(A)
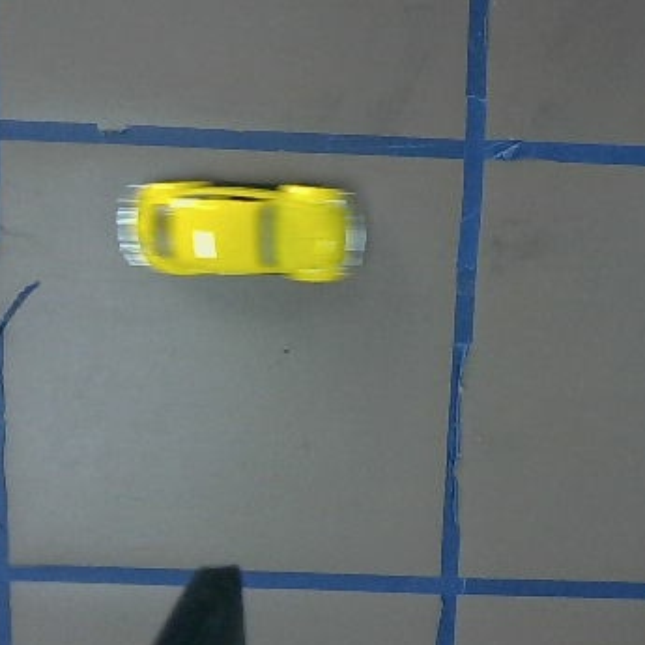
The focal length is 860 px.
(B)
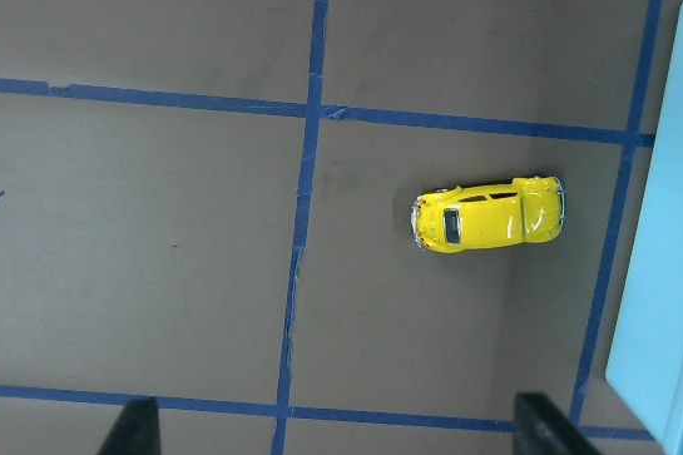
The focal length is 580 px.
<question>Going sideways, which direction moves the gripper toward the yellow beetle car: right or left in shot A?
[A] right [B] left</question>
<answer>B</answer>
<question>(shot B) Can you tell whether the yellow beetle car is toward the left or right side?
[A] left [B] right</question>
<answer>B</answer>
